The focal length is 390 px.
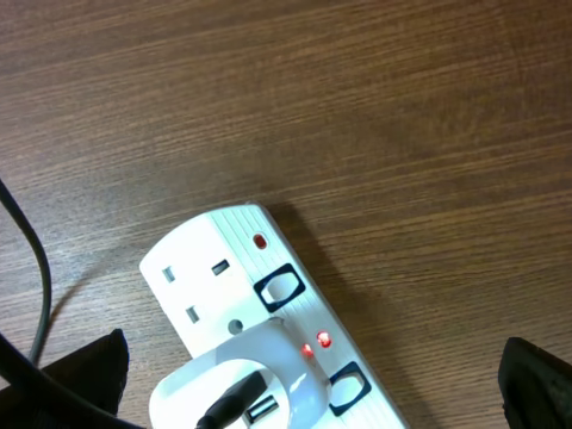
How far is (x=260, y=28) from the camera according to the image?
0.212 metres

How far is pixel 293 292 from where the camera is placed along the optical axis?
0.588 feet

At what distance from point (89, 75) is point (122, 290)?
125 mm

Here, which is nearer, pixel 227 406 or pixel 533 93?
pixel 227 406

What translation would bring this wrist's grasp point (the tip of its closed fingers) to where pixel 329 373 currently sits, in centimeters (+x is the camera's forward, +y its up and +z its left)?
(7.7, -3.6, -1.3)

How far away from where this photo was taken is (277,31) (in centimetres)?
21.1

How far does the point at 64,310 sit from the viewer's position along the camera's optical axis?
0.225 m

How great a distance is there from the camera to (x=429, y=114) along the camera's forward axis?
19.3cm

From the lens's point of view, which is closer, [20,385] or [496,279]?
[20,385]

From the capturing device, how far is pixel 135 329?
8.51 inches

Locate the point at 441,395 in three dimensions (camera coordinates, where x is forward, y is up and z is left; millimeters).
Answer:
(183, -89, -76)

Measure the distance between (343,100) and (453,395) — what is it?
15.8 centimetres

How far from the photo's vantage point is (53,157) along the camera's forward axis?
0.761 ft

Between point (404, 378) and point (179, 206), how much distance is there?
147 mm

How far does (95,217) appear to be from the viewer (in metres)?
0.224

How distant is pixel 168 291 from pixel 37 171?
117 mm

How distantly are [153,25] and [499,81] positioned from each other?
19.2cm

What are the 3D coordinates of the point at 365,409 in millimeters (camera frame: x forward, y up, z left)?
(169, -87, -36)

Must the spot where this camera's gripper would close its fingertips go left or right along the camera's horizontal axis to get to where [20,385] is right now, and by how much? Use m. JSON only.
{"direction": "left", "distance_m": 0.050}

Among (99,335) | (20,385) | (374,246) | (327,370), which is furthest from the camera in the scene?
(99,335)

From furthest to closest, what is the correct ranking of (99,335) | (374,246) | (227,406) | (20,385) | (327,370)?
(99,335)
(374,246)
(327,370)
(227,406)
(20,385)

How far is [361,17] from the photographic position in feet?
0.663

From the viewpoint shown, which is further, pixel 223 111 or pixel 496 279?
pixel 223 111

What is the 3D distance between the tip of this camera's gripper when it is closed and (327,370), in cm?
8.5

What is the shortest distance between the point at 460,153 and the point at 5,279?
0.860 feet

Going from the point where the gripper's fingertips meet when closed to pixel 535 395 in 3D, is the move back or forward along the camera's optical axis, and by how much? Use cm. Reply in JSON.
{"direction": "back", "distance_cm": 1.8}

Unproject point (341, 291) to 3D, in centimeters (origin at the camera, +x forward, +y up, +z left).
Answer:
(19.6, -3.9, -2.9)
